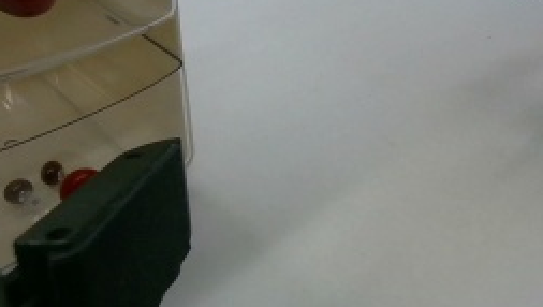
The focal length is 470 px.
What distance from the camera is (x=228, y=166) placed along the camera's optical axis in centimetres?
28.5

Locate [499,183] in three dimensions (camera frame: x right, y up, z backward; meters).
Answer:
(0.144, -0.019, -0.278)

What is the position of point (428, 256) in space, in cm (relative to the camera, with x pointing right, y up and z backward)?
(8.1, -5.4, -23.6)

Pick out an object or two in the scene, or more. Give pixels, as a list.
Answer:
- clear drawer fronts [28,63]

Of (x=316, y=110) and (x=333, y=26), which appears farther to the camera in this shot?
(x=333, y=26)

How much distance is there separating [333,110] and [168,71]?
0.140 m

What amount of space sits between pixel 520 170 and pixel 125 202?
28.2cm

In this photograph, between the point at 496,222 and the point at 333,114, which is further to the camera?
the point at 333,114

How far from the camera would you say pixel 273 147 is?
0.299 m

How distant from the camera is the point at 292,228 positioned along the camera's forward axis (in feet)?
0.820

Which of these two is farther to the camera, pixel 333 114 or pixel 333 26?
pixel 333 26

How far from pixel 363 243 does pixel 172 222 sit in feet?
0.560

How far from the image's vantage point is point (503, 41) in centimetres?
42.8

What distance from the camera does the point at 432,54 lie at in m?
0.401

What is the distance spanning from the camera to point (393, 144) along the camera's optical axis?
0.304 m

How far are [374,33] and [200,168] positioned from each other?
0.233 m

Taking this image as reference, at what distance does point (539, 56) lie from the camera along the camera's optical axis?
0.409 meters

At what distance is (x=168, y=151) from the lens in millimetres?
89
